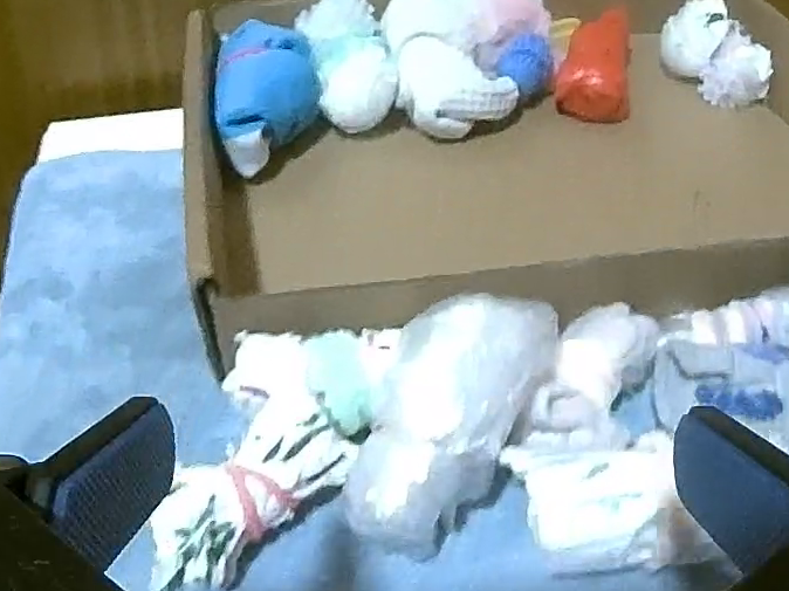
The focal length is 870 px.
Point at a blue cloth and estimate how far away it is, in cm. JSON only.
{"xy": [266, 84], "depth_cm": 38.1}
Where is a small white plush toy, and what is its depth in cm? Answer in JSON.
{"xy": [434, 26], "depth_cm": 42.8}
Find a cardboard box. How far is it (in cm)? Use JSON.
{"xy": [688, 206], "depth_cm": 39.4}
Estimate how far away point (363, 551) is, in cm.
24.4
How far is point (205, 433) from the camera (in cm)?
28.1
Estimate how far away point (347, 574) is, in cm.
23.8
